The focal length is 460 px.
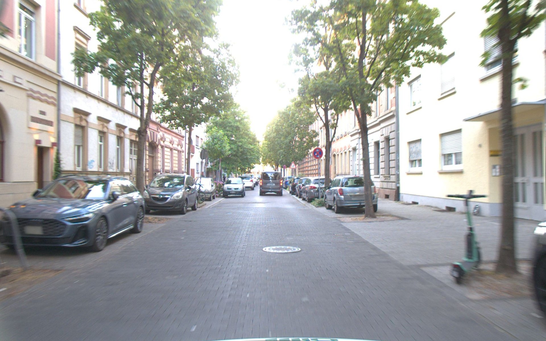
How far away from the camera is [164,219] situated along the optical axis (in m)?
15.9

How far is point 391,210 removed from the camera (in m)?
19.1

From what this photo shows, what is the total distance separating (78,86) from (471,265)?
17400 mm

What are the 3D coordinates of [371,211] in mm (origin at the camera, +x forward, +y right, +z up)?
(15672, 3206, -1435)

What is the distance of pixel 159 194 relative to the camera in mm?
17789

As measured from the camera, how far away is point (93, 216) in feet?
29.4

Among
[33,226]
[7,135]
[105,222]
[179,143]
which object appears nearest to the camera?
[33,226]

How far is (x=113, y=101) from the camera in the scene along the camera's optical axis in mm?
23876

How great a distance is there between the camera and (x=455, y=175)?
16926 millimetres

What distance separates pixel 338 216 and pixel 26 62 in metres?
11.7

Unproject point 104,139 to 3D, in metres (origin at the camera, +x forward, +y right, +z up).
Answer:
(22.99, -8.64, 1.35)

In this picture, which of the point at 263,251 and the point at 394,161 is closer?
the point at 263,251

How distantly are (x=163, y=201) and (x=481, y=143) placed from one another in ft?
37.7

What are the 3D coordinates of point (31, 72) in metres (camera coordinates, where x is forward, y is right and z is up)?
(15.51, -8.32, 3.05)

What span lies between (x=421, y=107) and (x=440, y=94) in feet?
6.63

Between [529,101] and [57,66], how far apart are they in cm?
1608

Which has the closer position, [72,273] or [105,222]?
[72,273]

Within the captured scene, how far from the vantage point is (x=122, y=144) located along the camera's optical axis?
25.7 metres

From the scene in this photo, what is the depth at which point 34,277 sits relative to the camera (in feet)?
22.5

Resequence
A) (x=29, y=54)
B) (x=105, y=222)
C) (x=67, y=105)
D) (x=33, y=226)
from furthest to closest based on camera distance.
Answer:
(x=67, y=105), (x=29, y=54), (x=105, y=222), (x=33, y=226)

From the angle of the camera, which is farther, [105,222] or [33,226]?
[105,222]

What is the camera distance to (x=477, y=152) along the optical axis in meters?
15.3

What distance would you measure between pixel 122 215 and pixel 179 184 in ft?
30.8
